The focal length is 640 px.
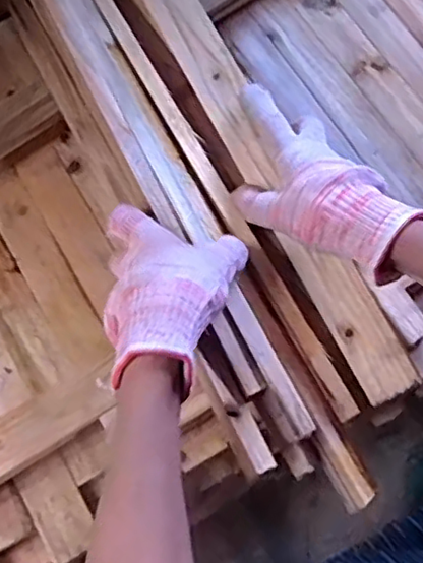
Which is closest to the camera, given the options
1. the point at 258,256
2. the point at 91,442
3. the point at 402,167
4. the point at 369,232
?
the point at 369,232

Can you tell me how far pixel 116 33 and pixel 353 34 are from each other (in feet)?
0.817

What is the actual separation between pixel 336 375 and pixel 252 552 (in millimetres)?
811

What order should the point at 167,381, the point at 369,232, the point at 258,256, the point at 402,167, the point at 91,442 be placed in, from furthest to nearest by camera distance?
the point at 402,167, the point at 91,442, the point at 258,256, the point at 369,232, the point at 167,381

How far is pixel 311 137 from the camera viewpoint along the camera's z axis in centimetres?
50.1

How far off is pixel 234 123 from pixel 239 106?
15 millimetres

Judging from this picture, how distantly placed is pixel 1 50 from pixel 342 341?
1.524 feet

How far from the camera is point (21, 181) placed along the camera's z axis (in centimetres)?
61.6

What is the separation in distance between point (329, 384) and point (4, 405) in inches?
10.97

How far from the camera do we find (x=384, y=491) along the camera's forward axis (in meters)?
1.267

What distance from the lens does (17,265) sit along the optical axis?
0.592 m

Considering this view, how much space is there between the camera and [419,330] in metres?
0.498

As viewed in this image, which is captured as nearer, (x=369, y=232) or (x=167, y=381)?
(x=167, y=381)

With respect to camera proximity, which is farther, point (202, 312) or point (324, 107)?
point (324, 107)

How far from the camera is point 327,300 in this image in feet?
1.596

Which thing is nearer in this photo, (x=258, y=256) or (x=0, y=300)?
(x=258, y=256)

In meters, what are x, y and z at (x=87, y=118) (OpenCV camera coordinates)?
(-0.106, -0.140, 0.542)

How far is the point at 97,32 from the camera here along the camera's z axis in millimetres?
543

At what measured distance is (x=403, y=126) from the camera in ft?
2.033

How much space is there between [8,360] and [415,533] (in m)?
0.551

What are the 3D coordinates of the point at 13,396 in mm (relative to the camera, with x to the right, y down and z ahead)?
(-170, 99, 554)

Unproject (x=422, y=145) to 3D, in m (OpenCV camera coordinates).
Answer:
(0.206, -0.132, 0.615)

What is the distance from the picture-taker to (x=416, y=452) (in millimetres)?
1249
